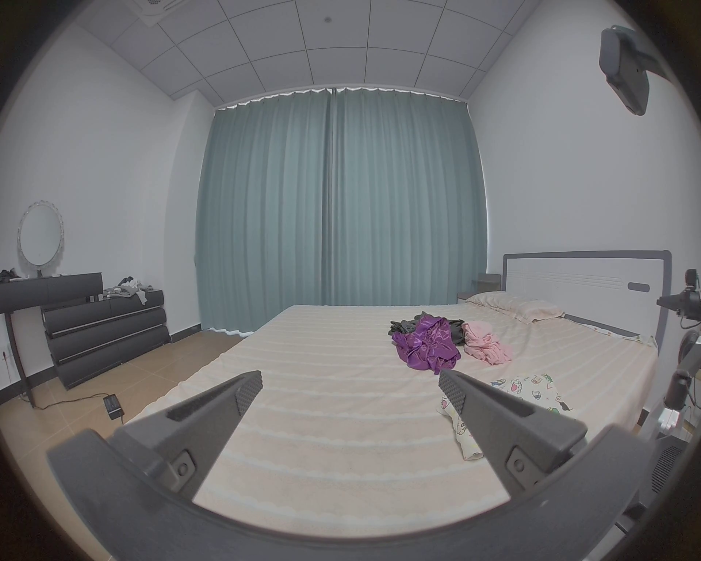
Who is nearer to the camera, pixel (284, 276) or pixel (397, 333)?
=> pixel (397, 333)
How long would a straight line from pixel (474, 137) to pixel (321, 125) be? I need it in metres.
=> 1.83
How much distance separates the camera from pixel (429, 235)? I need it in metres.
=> 1.79
